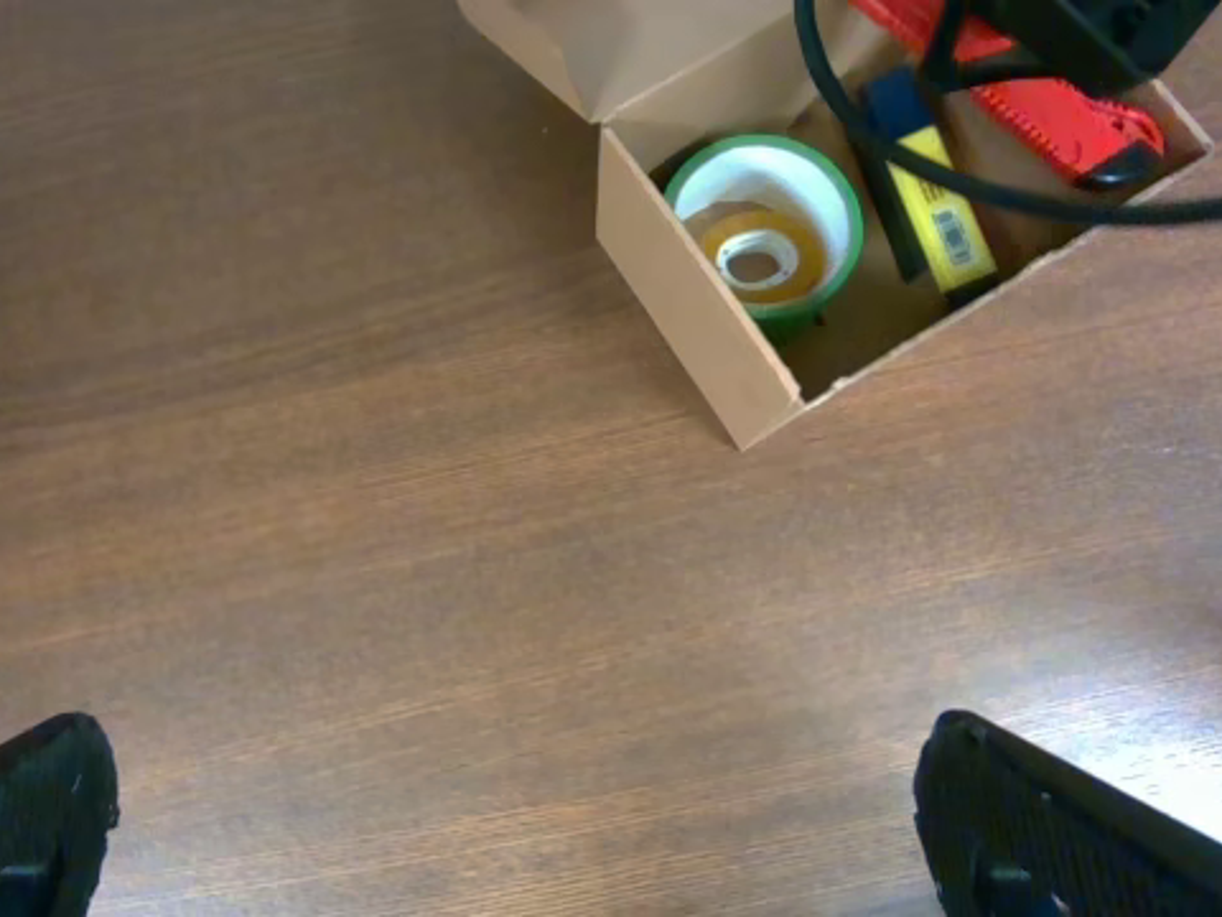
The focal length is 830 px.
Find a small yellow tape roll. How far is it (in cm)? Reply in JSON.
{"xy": [767, 233], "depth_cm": 40.5}
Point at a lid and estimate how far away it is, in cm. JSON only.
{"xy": [604, 49], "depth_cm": 33.7}
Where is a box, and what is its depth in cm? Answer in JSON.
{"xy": [678, 72], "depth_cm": 33.4}
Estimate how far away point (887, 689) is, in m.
0.379
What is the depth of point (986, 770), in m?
0.083
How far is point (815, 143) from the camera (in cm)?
42.9
